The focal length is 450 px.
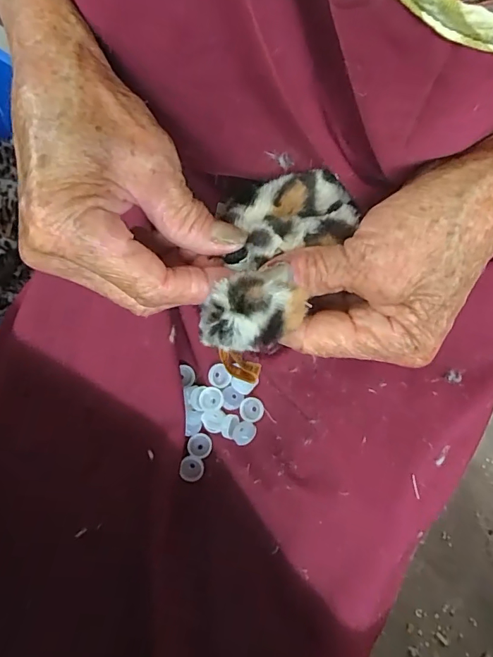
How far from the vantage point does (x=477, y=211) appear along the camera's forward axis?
16.8cm

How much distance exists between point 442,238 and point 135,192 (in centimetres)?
12.2

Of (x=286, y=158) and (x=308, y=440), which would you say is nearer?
(x=286, y=158)

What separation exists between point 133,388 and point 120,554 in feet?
0.33

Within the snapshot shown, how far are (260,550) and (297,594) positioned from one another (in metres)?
0.03

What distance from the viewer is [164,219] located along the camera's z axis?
19.2 cm

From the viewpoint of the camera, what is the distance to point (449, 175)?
6.80 inches

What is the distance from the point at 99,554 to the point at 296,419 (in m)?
0.15

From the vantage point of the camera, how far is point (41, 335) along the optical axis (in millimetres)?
298

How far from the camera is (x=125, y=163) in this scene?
17.1 centimetres

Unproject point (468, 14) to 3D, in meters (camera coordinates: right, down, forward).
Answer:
(0.051, -0.073, 0.101)

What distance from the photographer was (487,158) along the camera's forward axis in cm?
17.2

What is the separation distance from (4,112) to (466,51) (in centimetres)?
124.2

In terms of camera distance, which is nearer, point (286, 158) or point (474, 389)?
point (286, 158)

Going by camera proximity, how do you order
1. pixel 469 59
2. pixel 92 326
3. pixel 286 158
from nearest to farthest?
1. pixel 469 59
2. pixel 286 158
3. pixel 92 326

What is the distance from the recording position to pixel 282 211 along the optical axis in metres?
0.21

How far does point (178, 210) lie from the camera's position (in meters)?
0.19

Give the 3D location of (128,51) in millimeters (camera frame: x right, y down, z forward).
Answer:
(-51, -120, 190)

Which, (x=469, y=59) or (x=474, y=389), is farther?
(x=474, y=389)

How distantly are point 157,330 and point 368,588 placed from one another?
7.66 inches

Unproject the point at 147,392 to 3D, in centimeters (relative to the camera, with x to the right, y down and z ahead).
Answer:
(-6.6, 4.2, 30.1)

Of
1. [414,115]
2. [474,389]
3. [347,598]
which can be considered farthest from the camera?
[474,389]

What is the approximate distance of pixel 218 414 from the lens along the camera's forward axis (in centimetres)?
32.0
